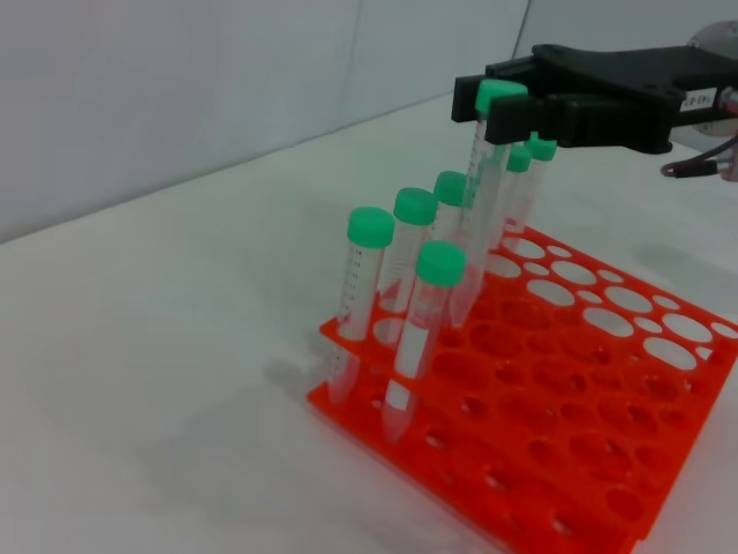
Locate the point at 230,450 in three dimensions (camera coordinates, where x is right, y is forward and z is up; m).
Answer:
(-0.063, 0.339, -0.082)

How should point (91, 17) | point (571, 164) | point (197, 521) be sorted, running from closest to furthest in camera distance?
point (197, 521) < point (91, 17) < point (571, 164)

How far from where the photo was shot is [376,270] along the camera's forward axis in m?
0.32

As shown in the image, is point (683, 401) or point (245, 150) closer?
point (683, 401)

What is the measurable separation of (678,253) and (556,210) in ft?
0.36

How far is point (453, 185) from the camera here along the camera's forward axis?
0.36 m

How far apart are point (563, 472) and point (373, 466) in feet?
0.32

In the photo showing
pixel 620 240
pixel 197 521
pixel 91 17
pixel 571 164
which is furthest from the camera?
pixel 571 164

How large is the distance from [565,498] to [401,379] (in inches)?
3.94

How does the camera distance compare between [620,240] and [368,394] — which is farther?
[620,240]

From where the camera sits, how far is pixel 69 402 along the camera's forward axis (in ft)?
1.13

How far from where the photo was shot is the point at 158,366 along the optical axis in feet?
1.24

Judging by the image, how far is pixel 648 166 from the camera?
2.622ft

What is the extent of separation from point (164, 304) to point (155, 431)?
0.10 meters

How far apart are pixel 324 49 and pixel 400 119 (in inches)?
6.29

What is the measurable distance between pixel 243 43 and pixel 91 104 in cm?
14.1

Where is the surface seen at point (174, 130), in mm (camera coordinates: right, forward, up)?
(-139, 526, 111)

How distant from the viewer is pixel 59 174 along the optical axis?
0.46 m

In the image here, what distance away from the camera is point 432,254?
29.5cm

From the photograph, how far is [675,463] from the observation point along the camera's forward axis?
31.1cm

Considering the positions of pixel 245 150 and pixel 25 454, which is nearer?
pixel 25 454

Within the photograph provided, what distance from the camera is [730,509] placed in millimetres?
373

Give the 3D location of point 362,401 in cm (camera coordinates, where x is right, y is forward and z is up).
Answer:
(0.1, 37.2, -6.4)
